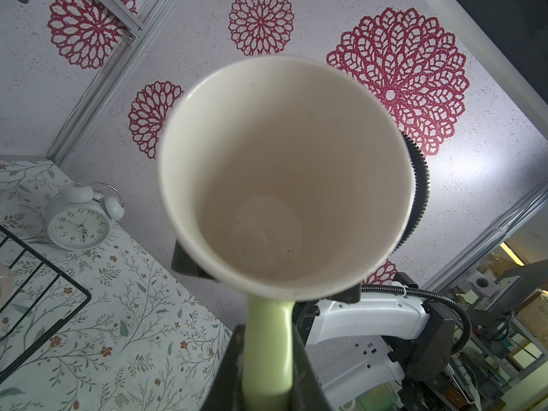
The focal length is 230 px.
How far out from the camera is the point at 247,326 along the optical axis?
7.2 cm

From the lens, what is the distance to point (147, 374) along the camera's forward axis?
1.349 feet

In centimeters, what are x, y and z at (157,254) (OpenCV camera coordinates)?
(-35.6, 14.1, 70.9)

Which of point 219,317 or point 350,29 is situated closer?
point 350,29

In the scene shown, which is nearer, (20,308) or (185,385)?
(20,308)

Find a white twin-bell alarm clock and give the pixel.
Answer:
(79,222)

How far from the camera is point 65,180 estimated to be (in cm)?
58.9

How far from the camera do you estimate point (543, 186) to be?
0.60 meters

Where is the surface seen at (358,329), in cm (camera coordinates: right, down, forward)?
(11.1, 15.3, 31.0)

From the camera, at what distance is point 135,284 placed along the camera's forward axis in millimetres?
524

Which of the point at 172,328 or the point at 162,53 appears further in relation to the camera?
the point at 162,53

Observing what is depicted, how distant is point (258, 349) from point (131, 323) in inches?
19.98

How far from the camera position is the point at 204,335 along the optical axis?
57.3cm

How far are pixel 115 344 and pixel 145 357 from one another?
2.29 inches

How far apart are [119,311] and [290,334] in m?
0.51

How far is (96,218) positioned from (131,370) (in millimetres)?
267

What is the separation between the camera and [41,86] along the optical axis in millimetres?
499

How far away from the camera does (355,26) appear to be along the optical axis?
57.5 cm
